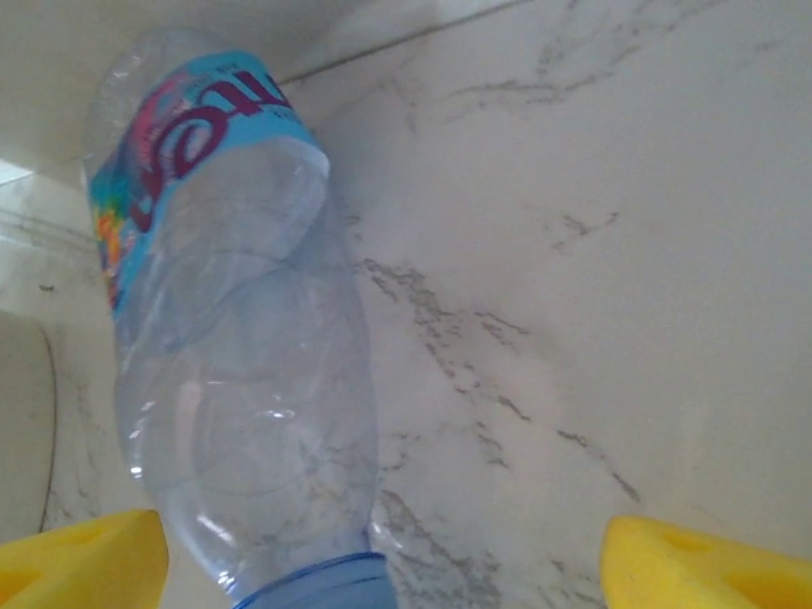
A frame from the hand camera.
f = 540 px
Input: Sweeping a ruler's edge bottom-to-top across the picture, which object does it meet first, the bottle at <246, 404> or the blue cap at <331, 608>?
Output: The blue cap.
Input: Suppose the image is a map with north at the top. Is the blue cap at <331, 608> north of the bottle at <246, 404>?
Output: No.
